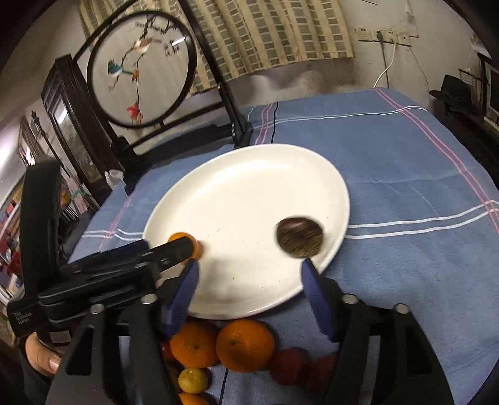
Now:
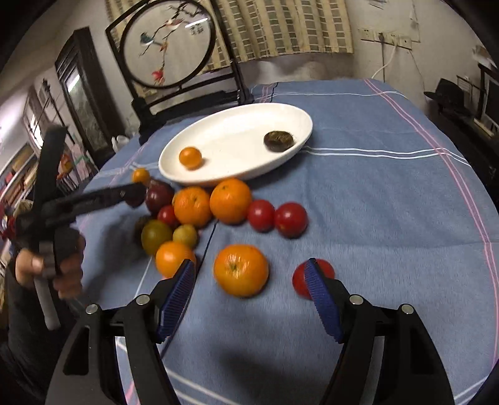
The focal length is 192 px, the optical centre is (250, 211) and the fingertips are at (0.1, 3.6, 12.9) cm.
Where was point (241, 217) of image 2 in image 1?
[261, 368]
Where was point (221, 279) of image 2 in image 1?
out of view
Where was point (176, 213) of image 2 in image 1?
[177, 356]
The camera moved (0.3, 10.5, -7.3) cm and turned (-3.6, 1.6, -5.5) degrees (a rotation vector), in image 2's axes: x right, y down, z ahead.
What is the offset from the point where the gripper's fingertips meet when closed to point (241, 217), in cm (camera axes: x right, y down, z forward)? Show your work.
Match in image 1: (261, 368)
Lens distortion: too large to triangulate
Estimated depth ~ 19.1 cm
Right of the camera = (x - centre x) * depth / focal length = (241 - 250) * 19.1 / 192 = -0.9 cm
Down from the camera = (y - centre y) * depth / focal length = (217 - 211) * 19.1 / 192 = 0.6 cm
Offset = (right, down, depth) - fingertips = (-0.9, 0.6, 19.1) - (0.1, 3.6, 12.9) = (-1.0, -3.0, 6.2) cm
Between the fingers? no
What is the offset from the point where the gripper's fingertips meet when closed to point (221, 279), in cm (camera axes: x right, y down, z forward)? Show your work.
Match in image 1: out of view, so can't triangulate
Estimated depth ~ 13.8 cm
Right of the camera ~ -2.2 cm
Down from the camera ~ 5.1 cm
Offset = (right, down, depth) - fingertips = (-2.2, 5.1, 13.8) - (0.1, 3.6, 12.9) = (-2.3, 1.5, 0.9) cm
Between the fingers? maybe
